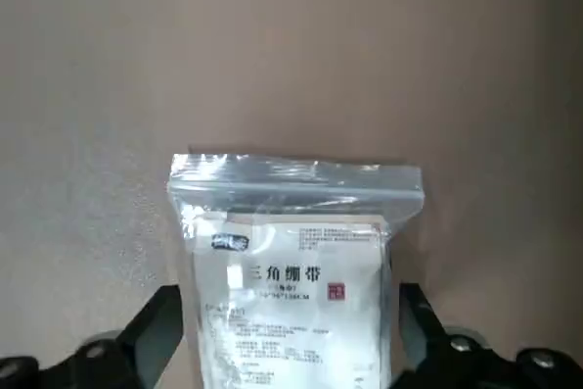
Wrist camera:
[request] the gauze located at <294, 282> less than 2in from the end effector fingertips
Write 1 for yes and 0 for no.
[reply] 1
